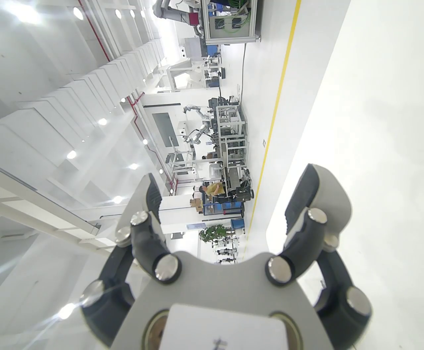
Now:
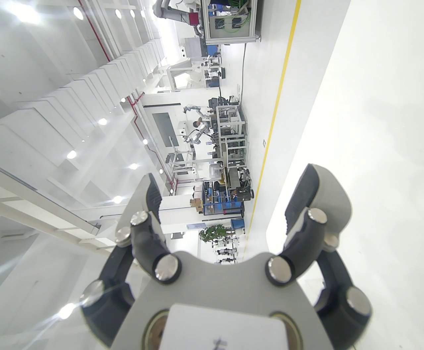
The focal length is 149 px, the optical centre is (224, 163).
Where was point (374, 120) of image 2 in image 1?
[373, 121]
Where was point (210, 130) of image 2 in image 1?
[210, 130]
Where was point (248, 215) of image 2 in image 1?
[248, 215]
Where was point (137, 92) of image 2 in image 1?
[137, 92]
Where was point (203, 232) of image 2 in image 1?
[203, 232]
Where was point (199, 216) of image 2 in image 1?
[199, 217]
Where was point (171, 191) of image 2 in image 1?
[171, 191]
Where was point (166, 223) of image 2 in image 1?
[166, 223]
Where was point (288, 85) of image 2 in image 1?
[287, 85]
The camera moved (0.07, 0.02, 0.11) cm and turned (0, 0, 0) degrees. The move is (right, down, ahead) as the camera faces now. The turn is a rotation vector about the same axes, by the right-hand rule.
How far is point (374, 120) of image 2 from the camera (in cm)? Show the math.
Same point in image 1: (373, 121)
Lens distortion: small
Without the rotation = (373, 121) rotated by (0, 0, 0) degrees = (373, 121)
Shift in x = 373 - 374 = -1 px, too small to triangulate
Depth by eye ≈ 20.6 cm
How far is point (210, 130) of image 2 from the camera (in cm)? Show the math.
Same point in image 1: (210, 130)
Lens distortion: small
Without the rotation = (210, 130) rotated by (0, 0, 0) degrees = (210, 130)
Shift in x = 210 - 210 = 0 px, too small to triangulate
Depth by eye ≈ 430.9 cm
